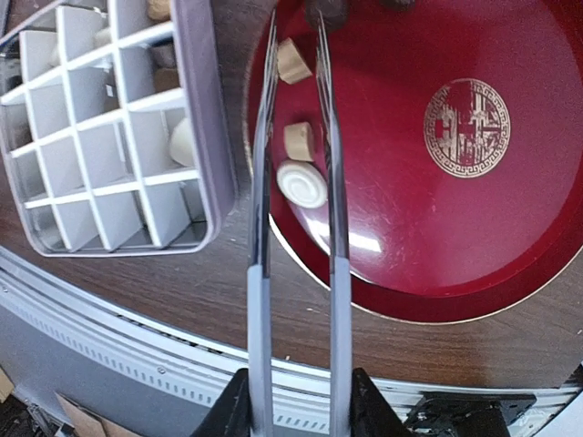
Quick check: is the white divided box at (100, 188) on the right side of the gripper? no
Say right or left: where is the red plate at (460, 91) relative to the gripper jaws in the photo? right
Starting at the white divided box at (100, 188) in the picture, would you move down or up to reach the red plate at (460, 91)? up
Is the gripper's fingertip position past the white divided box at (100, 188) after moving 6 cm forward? no
